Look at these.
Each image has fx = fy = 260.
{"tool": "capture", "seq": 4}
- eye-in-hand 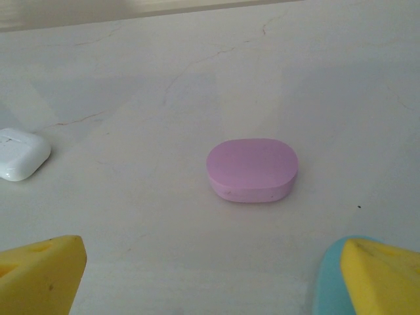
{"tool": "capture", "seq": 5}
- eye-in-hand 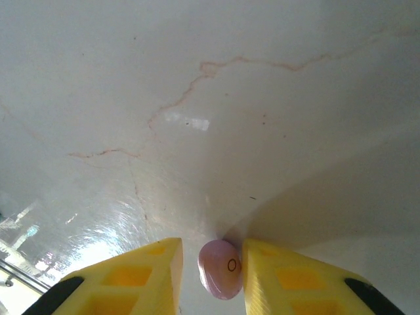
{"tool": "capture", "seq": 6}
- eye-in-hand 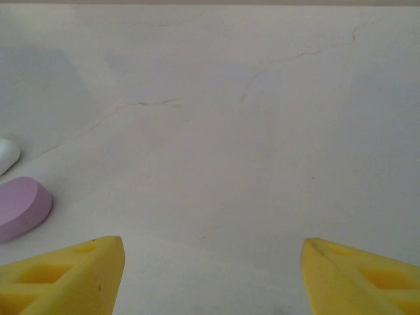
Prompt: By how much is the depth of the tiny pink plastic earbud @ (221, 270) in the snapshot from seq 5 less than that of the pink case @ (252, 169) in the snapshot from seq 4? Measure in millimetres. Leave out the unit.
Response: 73

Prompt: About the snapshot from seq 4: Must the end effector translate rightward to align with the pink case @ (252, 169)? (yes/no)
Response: Yes.

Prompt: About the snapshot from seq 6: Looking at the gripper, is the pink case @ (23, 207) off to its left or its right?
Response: left

